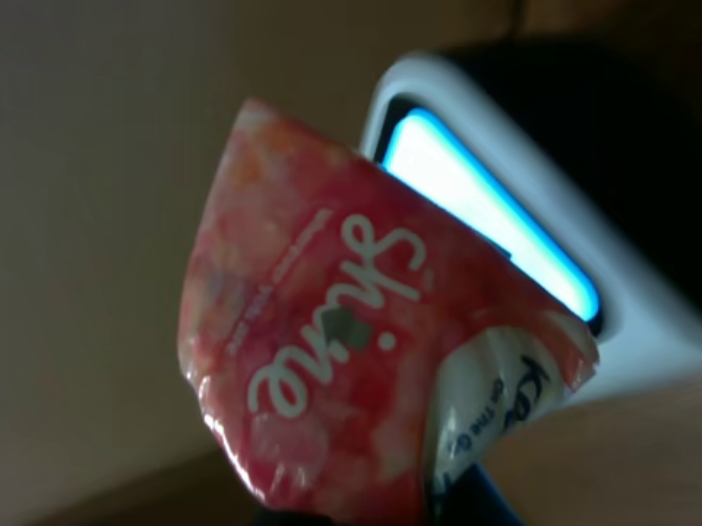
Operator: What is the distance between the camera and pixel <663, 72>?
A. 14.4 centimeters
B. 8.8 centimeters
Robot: A. 14.4 centimeters
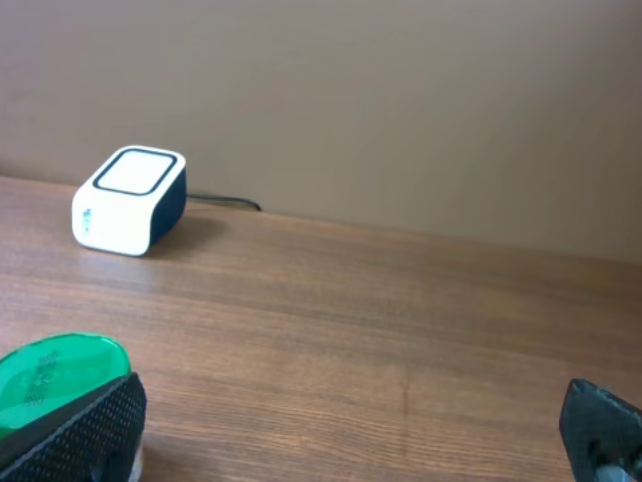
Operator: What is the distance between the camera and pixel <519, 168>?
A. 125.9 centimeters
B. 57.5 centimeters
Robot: B. 57.5 centimeters
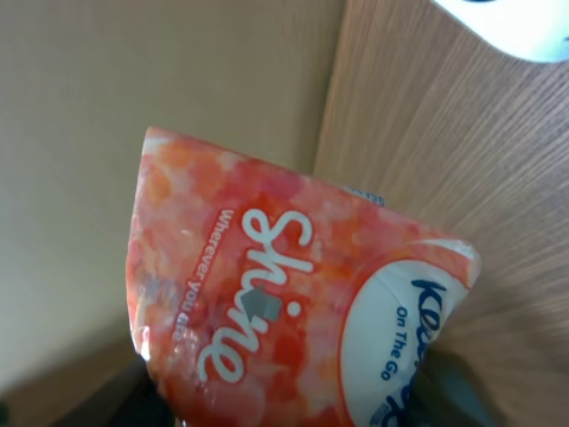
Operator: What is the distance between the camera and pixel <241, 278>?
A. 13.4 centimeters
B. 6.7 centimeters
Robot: B. 6.7 centimeters
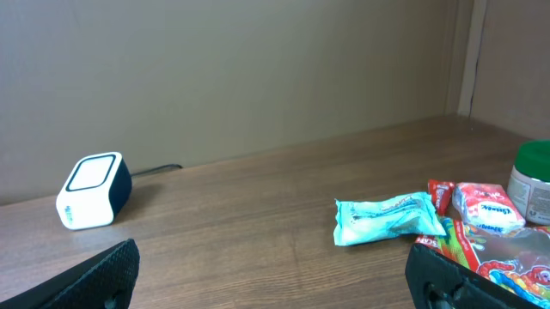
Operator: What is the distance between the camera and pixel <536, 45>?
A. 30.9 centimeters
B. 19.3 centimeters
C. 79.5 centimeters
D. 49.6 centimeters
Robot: D. 49.6 centimeters
